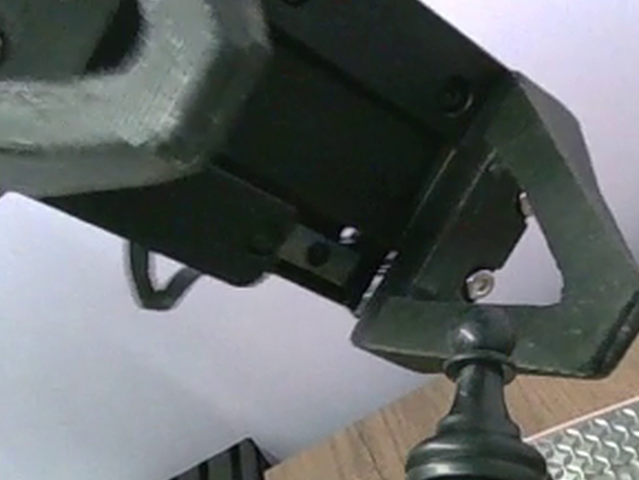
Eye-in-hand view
Operator: I want to know how far point column 76, row 116 is from the camera. Report lengths in centimetres.
Robot: Roughly 11.4 cm from the viewpoint.
Operator: Quick check: how far is point column 76, row 116 from point column 432, row 326? Report lengths in centimetres.
Robot: ~7.6 cm
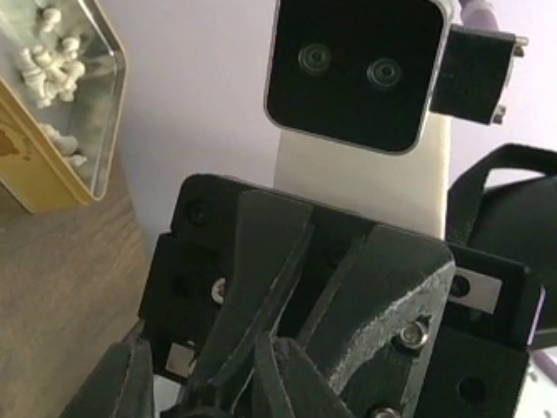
Operator: I want to know how far point column 90, row 124 is from the camera. Report lengths in centimetres.
Robot: Roughly 56.6 cm from the viewpoint.
Operator: Quick check: how far is point column 90, row 124 from point column 489, row 64? Report lengths in centimetres.
Robot: ~45.8 cm
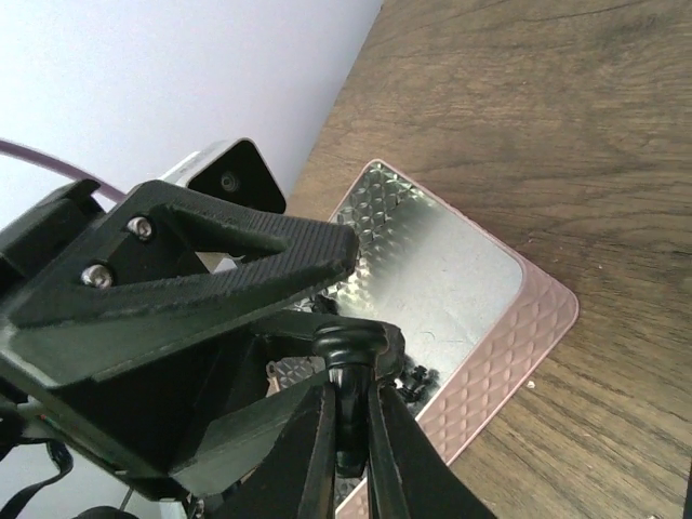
Operator: I want to know how far point column 136, row 91 is from the camera. Report lengths in centimetres.
Robot: Roughly 47.6 cm from the viewpoint.
Operator: Quick check: how far is point column 281, row 95 from point column 569, row 305? Report lengths in centimetres.
Robot: ~47.0 cm
